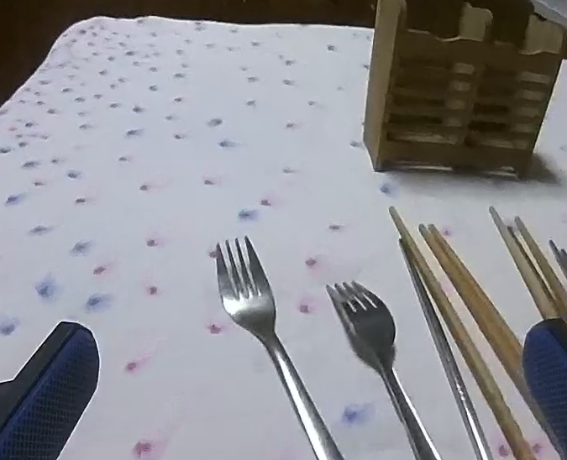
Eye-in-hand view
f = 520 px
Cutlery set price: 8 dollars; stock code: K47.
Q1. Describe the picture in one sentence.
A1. Two forks and several chopsticks lie on a white spotted cloth near a slatted wooden holder, with gripper fingers at the edges.

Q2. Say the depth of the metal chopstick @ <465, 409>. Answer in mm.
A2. 236 mm

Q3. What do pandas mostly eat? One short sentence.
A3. Giant pandas mostly eat bamboo.

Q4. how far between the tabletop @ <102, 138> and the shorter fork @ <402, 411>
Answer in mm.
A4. 325 mm

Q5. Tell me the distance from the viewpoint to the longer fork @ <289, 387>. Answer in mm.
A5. 243 mm

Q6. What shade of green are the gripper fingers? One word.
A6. Blue

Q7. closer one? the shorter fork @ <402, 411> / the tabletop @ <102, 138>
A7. The shorter fork

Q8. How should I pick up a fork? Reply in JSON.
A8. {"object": "fork", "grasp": "handle", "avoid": "tines", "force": "gentle but firm"}

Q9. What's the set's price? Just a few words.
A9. 8 dollars

